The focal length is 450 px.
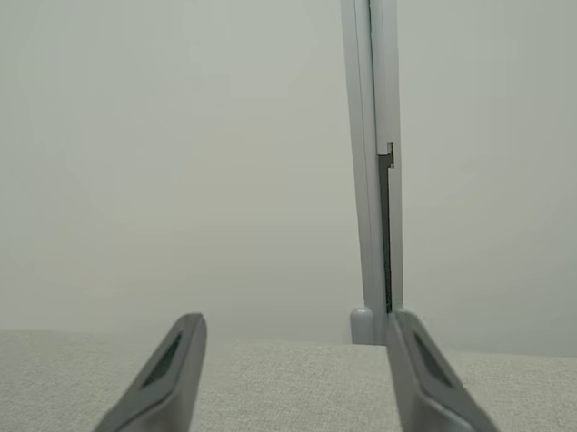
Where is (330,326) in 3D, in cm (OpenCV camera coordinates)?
(7.2, 18.9, 75.2)

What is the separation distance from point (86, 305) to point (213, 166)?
44.2cm

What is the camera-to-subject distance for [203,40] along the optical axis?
0.683m

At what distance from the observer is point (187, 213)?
77.5 cm

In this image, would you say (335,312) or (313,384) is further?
(335,312)

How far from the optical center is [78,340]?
1.625ft

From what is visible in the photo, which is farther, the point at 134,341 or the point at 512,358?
the point at 134,341

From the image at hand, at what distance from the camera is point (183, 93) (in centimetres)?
71.6

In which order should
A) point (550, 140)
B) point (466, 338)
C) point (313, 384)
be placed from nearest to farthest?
1. point (313, 384)
2. point (550, 140)
3. point (466, 338)

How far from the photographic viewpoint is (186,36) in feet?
2.257

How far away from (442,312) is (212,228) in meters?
0.399

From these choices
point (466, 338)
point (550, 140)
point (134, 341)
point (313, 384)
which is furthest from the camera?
point (466, 338)

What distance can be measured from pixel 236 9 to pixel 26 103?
16.67 inches

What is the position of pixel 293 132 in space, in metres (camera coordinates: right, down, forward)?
(0.007, -0.120, 0.678)

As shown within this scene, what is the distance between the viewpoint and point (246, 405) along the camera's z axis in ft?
1.045

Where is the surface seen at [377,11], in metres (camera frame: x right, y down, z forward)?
(0.112, -0.254, 0.605)

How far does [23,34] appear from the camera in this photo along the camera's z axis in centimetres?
77.4

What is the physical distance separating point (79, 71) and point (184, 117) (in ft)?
0.645

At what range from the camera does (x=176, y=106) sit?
0.725 metres

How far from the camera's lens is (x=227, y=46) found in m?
0.675

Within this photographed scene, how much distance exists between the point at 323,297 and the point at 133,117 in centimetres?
42.6

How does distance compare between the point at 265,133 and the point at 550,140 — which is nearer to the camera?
the point at 550,140

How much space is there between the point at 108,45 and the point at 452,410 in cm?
78.2
